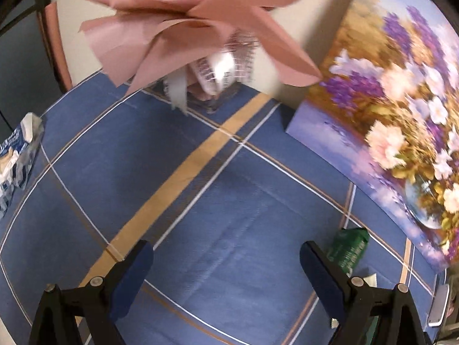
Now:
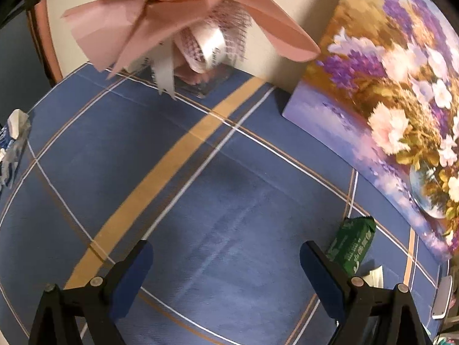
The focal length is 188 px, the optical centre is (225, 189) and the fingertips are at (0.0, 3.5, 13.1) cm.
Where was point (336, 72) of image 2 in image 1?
[337, 92]
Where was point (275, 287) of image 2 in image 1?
[275, 289]
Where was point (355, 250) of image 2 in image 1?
[349, 258]
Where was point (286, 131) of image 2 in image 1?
[290, 147]
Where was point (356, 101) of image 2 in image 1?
[355, 119]
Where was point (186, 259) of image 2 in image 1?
[196, 263]
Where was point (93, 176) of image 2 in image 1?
[108, 183]
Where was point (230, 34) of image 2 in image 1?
[239, 57]
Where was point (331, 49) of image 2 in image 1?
[333, 71]
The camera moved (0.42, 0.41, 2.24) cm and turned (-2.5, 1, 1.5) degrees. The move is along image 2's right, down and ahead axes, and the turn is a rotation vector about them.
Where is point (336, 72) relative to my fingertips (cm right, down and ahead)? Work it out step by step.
Match in image 1: (337, 92)
Lens distortion: too large to triangulate
Depth by eye ≈ 18.0 cm
Right of the camera ≈ 14.6 cm
Down from the camera ≈ -15.4 cm
From the fingertips = (right, down, depth) − fingertips = (14.6, -15.4, 18.0) − (0.0, 3.5, 13.1) = (14.6, -18.9, 4.9) cm
Between the fingers? no
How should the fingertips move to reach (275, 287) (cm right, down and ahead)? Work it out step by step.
Match in image 1: (275, 289)
Lens distortion: too large to triangulate
Depth by eye ≈ 17.0 cm
Right of the camera ≈ 5.2 cm
Down from the camera ≈ 10.1 cm
From the fingertips = (right, down, depth) − fingertips = (5.2, 10.1, 17.0) − (0.0, 3.5, 13.1) = (5.2, 6.6, 3.9) cm
Between the fingers? no
